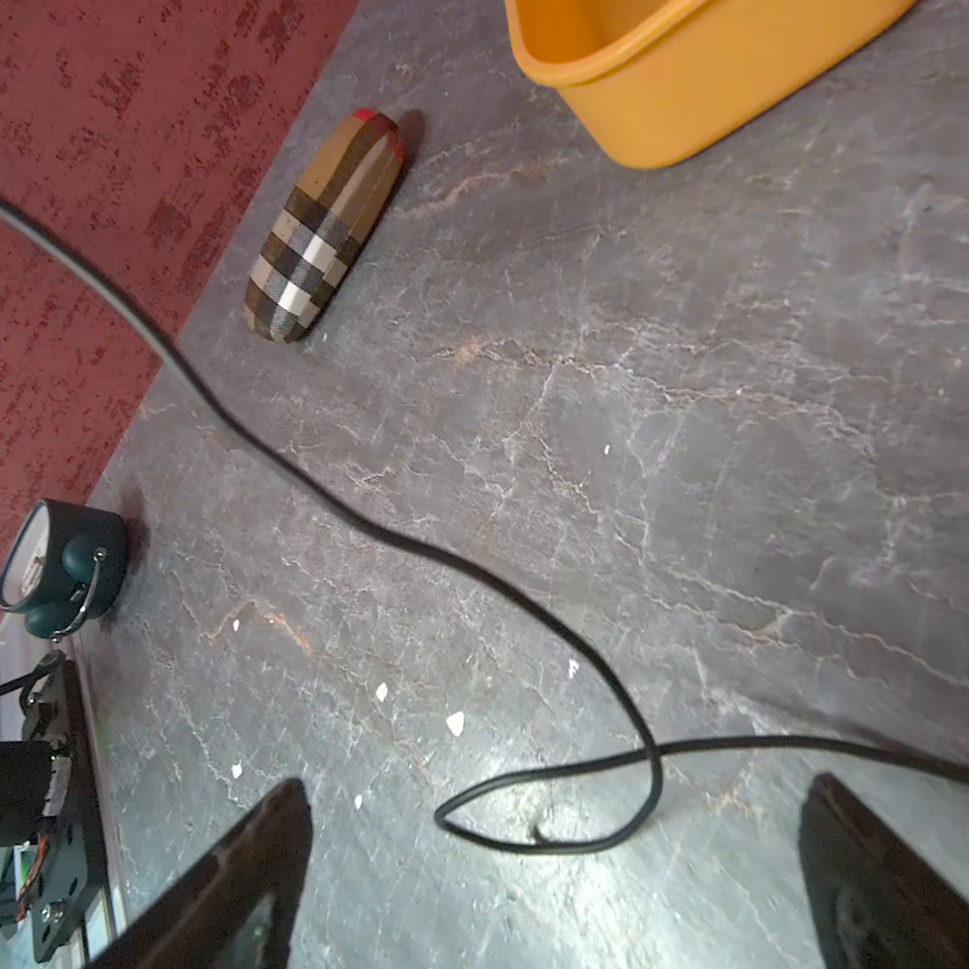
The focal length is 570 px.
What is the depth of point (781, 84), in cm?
21.3
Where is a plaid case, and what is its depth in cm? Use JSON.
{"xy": [339, 195], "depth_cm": 36.6}
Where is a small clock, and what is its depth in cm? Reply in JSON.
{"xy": [63, 571], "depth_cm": 42.7}
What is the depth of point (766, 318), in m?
0.205
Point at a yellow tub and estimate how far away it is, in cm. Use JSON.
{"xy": [665, 72], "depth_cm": 19.9}
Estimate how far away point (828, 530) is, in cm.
17.4
